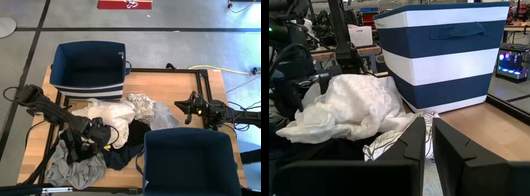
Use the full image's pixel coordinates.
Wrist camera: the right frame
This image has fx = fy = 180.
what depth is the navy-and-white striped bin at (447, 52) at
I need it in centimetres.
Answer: Approximately 40.5 cm
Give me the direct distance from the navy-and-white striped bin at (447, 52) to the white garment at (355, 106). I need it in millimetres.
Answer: Approximately 241 mm
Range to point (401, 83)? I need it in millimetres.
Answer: Approximately 514 mm
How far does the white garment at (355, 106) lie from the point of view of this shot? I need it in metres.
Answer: Approximately 0.347 m
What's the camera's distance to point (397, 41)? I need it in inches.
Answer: Approximately 16.9 in
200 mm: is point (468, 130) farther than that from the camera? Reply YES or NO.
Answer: YES
